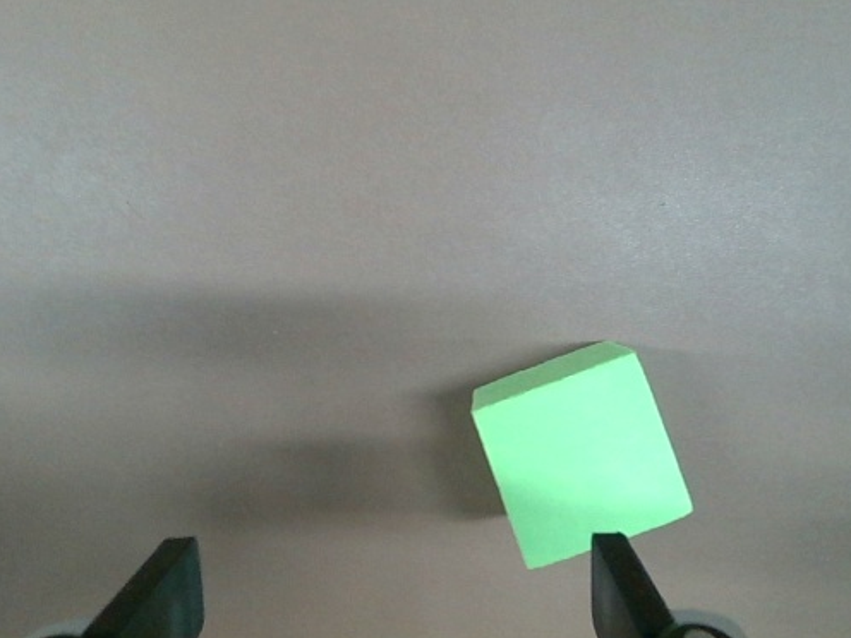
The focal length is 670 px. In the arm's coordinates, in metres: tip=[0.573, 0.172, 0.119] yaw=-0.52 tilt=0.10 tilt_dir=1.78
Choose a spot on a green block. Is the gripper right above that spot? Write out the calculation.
Green block: pixel (577, 445)
Where the gripper would land: (432, 428)
Gap right in the picture: about 0.052 m
Gap up in the picture: about 0.009 m, ignoring height (the point only appears below the landing spot because of the viewpoint)
Picture right, in the arm's axes = (cos(yaw), sin(yaw)) = (cos(-0.52), sin(-0.52)) = (0.868, -0.497)
Picture up, in the arm's axes = (-sin(yaw), cos(yaw)) = (0.497, 0.868)
Move = gap right * picture right + gap up * picture up = 0.052 * (0.868, -0.497) + 0.009 * (0.497, 0.868) = (0.050, -0.018) m
New position = tip + move = (0.573, 0.172) + (0.050, -0.018) = (0.623, 0.154) m
Length of the move = sqrt(0.050^2 + (-0.018)^2) = 0.053 m
Lined up (within 0.02 m)? 0.053 >= 0.02, so no
